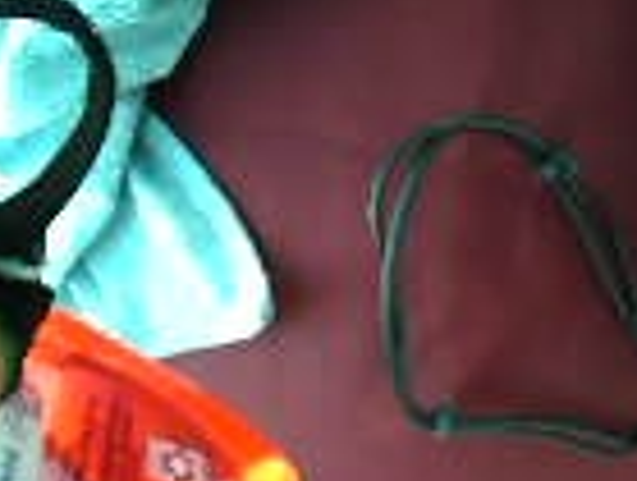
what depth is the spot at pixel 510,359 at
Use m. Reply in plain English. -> From the lens, the spot at pixel 510,359 is about 0.130 m away.
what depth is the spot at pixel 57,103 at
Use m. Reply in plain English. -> From the lens, the spot at pixel 57,103 is about 0.114 m away.
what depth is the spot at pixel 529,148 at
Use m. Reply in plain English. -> From the lens, the spot at pixel 529,148 is about 0.098 m away.
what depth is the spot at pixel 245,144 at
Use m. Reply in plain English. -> From the lens, the spot at pixel 245,144 is about 0.142 m away.
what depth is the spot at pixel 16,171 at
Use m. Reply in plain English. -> From the lens, the spot at pixel 16,171 is about 0.139 m away.
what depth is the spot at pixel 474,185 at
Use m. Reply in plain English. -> From the lens, the spot at pixel 474,185 is about 0.121 m away.
